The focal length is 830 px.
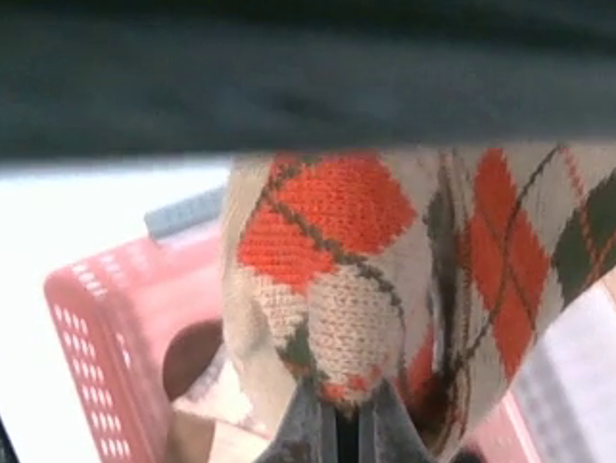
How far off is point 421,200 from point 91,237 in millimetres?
421

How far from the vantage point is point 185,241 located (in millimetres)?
467

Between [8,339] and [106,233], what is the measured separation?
3.38 inches

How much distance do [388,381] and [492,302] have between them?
0.161 ft

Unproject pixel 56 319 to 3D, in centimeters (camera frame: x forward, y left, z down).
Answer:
(43.1, 12.8, 4.6)

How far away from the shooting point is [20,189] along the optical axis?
0.531 m

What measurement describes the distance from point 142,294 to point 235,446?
0.356 feet

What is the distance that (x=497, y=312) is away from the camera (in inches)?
6.84

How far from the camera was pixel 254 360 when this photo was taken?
0.458ft

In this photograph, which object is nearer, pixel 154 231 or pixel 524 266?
pixel 524 266

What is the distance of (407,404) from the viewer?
0.478ft

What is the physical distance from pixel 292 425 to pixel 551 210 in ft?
0.311

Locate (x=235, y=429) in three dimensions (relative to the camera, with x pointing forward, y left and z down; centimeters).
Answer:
(48.0, 4.2, 11.6)

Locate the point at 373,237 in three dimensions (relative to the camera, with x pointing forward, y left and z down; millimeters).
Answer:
(122, -10, 1)

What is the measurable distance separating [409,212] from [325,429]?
35 mm

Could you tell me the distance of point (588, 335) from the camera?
0.514 metres

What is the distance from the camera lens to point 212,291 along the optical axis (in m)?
0.512

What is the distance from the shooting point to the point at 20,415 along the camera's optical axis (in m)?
0.491

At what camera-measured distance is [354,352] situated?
124 mm
